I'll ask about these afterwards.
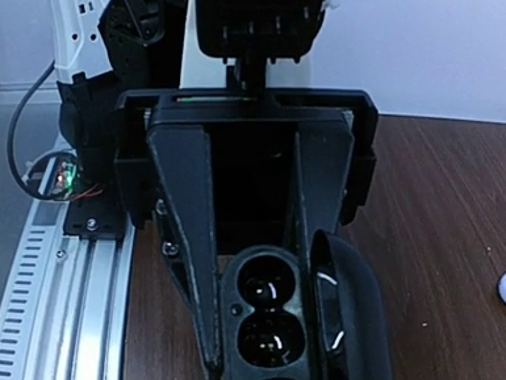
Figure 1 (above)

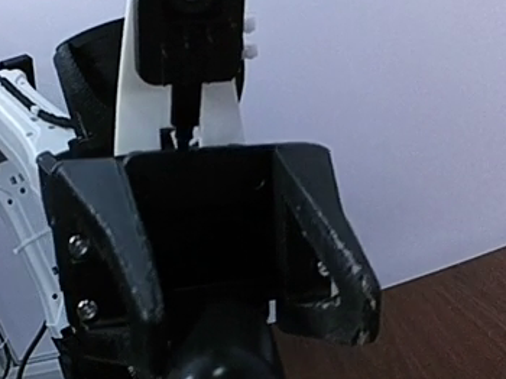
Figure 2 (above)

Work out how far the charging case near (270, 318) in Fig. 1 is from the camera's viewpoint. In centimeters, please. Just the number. 10.9
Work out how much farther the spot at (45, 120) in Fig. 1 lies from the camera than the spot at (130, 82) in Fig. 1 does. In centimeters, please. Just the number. 32.4
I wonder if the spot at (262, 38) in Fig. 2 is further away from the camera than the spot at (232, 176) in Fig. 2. yes
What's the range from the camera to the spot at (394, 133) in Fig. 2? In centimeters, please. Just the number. 71.4
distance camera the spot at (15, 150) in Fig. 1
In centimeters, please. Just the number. 54.5
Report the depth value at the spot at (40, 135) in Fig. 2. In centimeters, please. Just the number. 35.4
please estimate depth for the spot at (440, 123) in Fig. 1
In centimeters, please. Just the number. 67.5
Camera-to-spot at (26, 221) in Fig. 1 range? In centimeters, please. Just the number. 46.1
